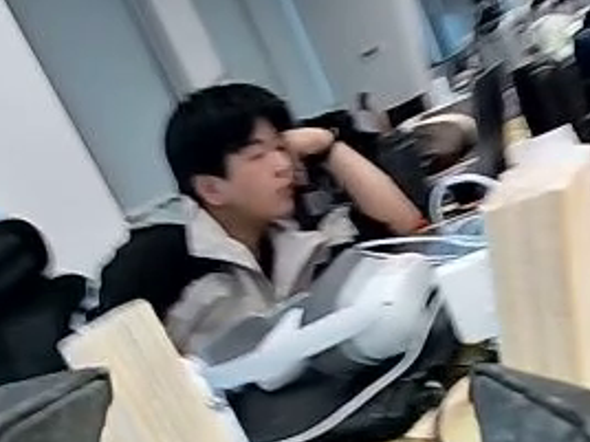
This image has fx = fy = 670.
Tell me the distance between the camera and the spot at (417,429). The spot at (417,429) lies at roughly 564 millimeters from the camera.
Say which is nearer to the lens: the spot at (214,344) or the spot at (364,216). When the spot at (214,344) and the spot at (364,216) are compared by distance to the camera, the closer is the spot at (214,344).
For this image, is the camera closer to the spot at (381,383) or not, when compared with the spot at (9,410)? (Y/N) N
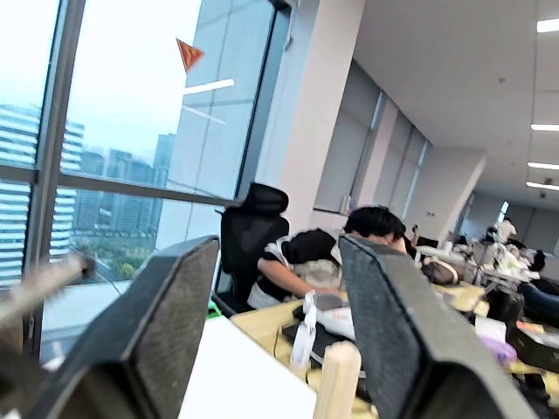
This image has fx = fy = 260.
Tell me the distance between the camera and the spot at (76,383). The spot at (76,383) lies at roughly 45 millimeters from the camera.
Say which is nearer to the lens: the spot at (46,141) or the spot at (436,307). When the spot at (46,141) and the spot at (436,307) are compared by distance to the camera, the closer is the spot at (436,307).
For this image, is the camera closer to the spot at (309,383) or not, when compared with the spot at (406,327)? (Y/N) N
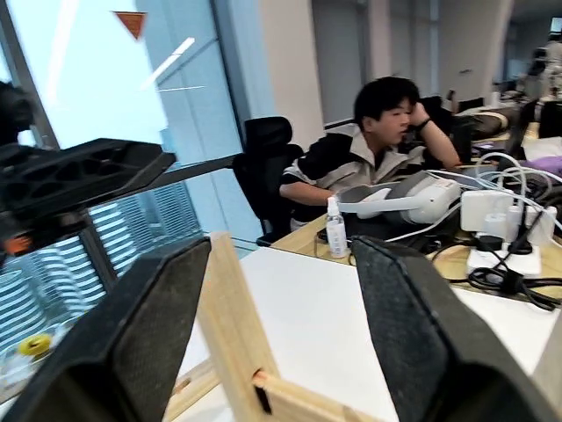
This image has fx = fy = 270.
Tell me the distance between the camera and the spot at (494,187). The spot at (494,187) lies at roughly 501 millimeters from the camera.
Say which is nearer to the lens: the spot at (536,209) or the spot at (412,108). When the spot at (536,209) and the spot at (412,108) are compared by distance to the camera, the closer is the spot at (536,209).
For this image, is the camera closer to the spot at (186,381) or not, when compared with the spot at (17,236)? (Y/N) N
